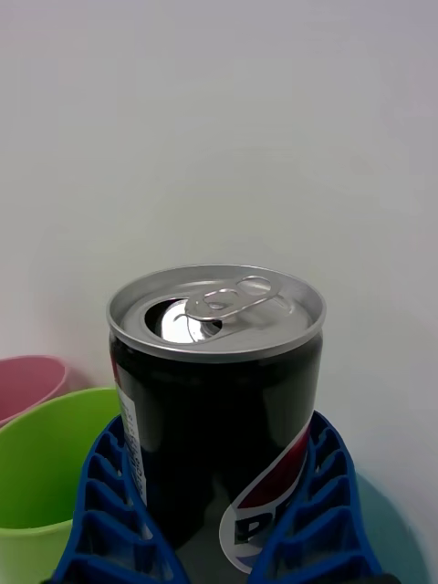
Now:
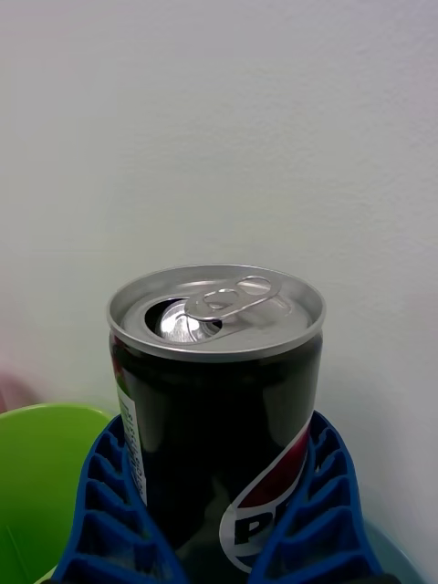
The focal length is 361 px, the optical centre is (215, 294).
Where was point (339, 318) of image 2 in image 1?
[345, 315]
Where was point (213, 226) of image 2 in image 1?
[248, 243]
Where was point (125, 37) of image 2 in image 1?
[186, 103]
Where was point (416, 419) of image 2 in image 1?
[407, 398]
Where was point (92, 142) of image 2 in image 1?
[156, 178]
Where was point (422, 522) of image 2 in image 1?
[415, 488]
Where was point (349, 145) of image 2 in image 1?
[350, 185]
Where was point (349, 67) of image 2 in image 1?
[349, 130]
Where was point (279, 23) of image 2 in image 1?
[299, 98]
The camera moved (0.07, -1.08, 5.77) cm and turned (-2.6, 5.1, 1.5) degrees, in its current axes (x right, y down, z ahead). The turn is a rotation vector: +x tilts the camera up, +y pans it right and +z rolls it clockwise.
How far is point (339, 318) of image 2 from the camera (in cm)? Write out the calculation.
Match in image 1: (345, 315)
Lens distortion: small
Corrected for the turn = (345, 315) rotated by (2.6, -5.1, -1.5) degrees = (310, 295)
Shift in x = 310 - 339 = -29 px
Pixels from centre = 310 - 215 = 95 px
Depth = (focal length * move right - pixels from centre * move ahead) / shift = (361 * 0.07 - 95 * 5.77) / (-29) = (25.27 - 548.15) / (-29) = -522.88 / (-29) = 18.0 cm
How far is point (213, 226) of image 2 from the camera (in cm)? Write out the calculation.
Match in image 1: (248, 243)
Lens distortion: small
Corrected for the turn = (248, 243) rotated by (2.6, -5.1, -1.5) degrees = (214, 226)
Shift in x = 214 - 213 = 1 px, too small to triangulate
Depth: about 19.9 cm
